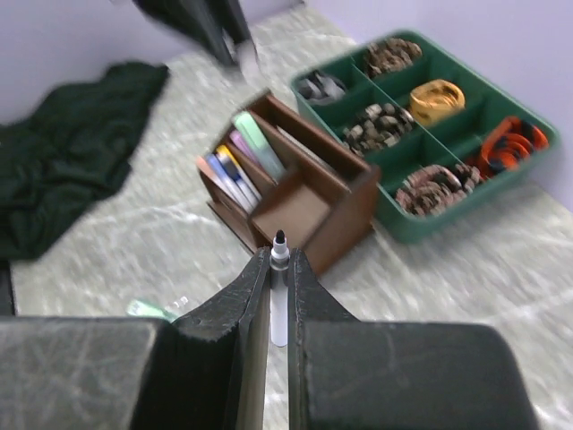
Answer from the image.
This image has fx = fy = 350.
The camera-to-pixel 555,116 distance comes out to 434mm.
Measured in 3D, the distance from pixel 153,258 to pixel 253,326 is 463mm.
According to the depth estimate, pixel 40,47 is 652mm from the camera.
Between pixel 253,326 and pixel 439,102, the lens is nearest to pixel 253,326.
